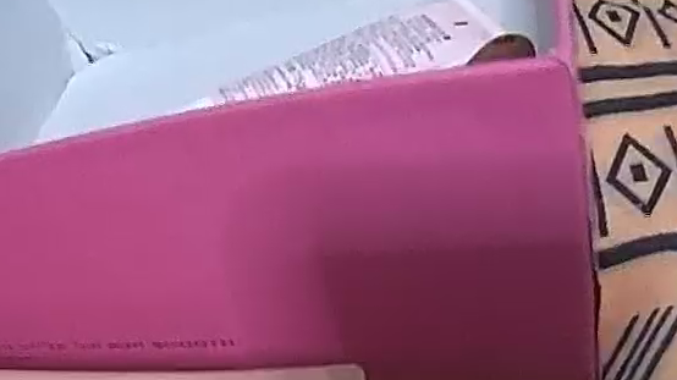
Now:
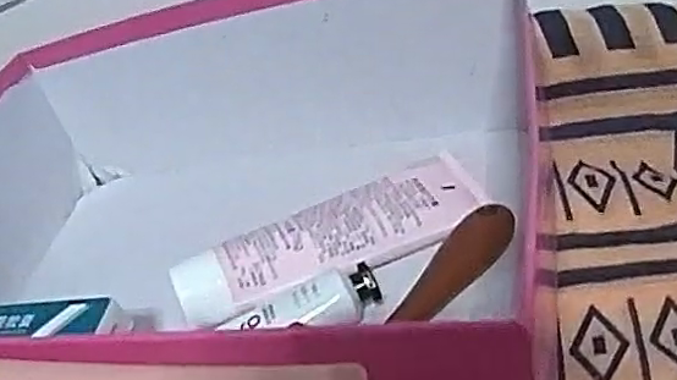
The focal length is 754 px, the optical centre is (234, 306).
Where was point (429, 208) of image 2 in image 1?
[441, 42]
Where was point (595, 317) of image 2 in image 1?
[631, 145]
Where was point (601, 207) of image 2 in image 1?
[627, 40]
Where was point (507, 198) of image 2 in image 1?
[524, 28]
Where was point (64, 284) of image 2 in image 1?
hidden
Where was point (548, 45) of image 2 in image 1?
out of view
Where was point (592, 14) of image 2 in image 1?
out of view
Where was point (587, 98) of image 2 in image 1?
out of view
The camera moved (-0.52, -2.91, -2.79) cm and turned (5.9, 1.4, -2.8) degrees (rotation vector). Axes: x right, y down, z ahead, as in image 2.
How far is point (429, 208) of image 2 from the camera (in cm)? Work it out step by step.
Same point in image 1: (441, 42)
Lens distortion: too large to triangulate
Depth ≈ 32.0 cm
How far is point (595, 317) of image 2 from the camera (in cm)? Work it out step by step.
Same point in image 1: (631, 145)
Lens distortion: too large to triangulate
Depth ≈ 26.7 cm
